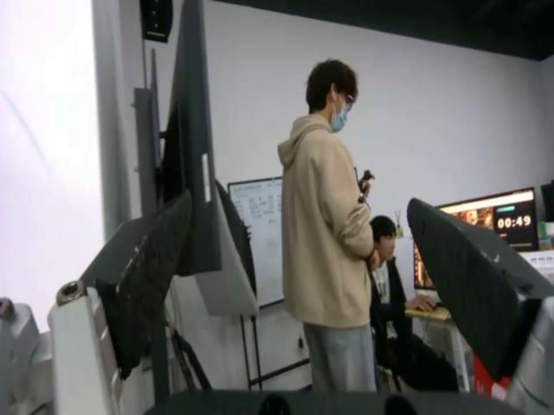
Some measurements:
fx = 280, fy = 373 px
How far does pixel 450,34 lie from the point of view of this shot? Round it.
approximately 14 ft
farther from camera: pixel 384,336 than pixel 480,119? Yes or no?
no
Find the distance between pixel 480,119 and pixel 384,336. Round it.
approximately 12 ft
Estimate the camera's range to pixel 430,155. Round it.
approximately 12 ft
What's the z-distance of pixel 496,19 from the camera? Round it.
approximately 15 ft
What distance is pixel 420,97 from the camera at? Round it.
approximately 13 ft
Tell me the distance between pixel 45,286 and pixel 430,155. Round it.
approximately 14 ft
